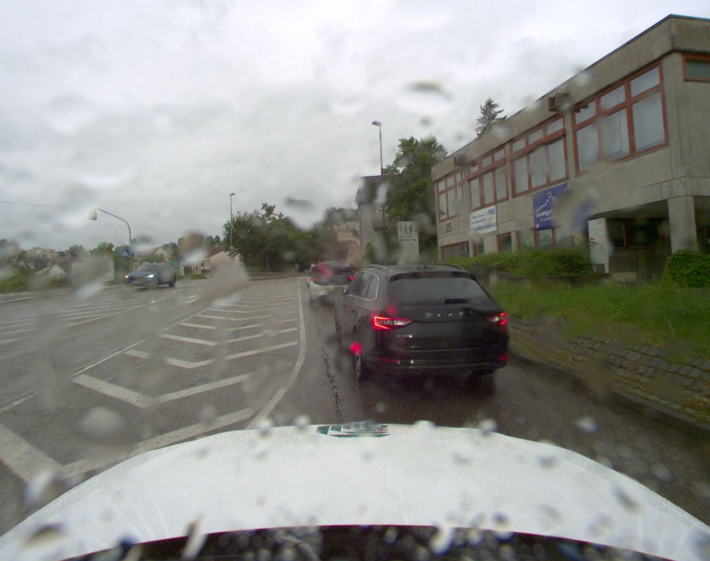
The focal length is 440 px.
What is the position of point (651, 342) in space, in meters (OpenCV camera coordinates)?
(3.40, 0.69, 5.17)

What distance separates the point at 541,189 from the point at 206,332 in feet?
46.1

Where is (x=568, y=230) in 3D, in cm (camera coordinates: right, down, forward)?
(798, -187, 1654)

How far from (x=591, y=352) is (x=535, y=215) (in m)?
13.3

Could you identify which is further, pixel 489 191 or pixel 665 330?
pixel 489 191

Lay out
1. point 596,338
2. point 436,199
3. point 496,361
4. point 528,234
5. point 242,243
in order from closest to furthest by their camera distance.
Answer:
point 496,361
point 596,338
point 528,234
point 436,199
point 242,243

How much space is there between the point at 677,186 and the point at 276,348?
11.7 meters

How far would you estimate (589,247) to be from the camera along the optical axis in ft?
49.6

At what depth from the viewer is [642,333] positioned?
18.0 ft

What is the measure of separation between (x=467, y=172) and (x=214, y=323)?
16.5 m

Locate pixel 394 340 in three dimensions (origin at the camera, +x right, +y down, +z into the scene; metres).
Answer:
(0.40, 0.61, 4.64)

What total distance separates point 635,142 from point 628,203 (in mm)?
1804

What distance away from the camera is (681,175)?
12.0 meters

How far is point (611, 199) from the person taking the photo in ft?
46.9

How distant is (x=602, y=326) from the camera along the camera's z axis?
6.14 meters

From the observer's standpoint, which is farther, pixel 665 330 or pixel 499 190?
pixel 499 190

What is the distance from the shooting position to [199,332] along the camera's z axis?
32.2ft

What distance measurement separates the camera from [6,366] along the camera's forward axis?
22.7ft

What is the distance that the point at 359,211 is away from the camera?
45.9 m

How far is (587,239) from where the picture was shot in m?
15.7

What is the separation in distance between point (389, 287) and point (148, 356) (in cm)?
497

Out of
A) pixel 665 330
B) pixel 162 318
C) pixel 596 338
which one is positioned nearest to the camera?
pixel 665 330

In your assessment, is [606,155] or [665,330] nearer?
[665,330]
